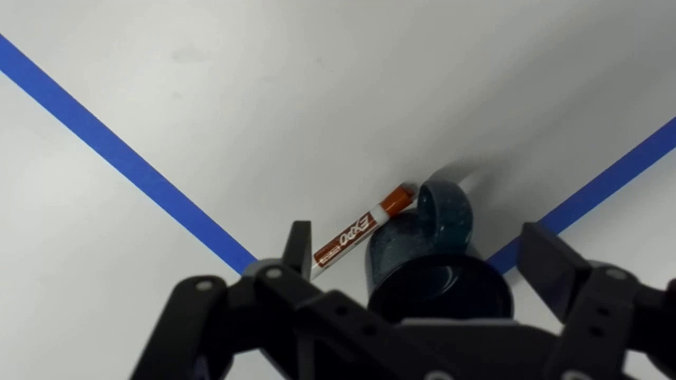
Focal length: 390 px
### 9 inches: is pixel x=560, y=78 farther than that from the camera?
Yep

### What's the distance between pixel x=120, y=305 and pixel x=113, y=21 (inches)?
Estimated: 10 inches.

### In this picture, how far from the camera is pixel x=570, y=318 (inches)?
Looks like 4 inches.

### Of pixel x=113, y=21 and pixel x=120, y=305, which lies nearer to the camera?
Pixel x=113, y=21.

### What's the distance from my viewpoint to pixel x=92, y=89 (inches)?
Its depth is about 12 inches.

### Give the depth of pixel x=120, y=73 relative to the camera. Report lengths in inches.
Its depth is about 12 inches.

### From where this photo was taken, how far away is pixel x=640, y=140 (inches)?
Maybe 13 inches.

